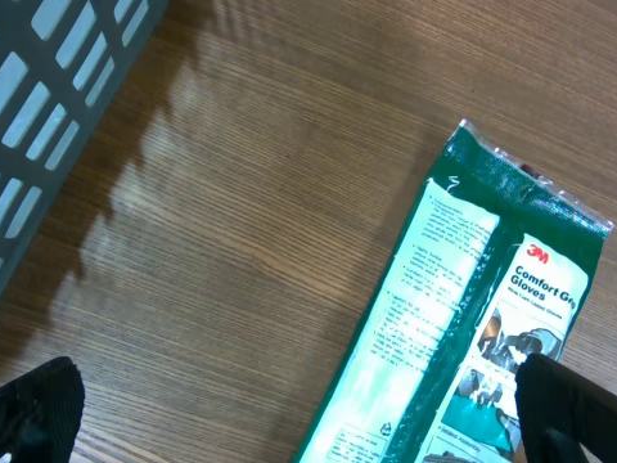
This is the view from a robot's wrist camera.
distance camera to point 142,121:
25.7 cm.
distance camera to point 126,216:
25.0 cm.
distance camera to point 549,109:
30.5 cm.
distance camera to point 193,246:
25.4 cm.
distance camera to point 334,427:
24.0 cm.
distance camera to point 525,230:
27.5 cm.
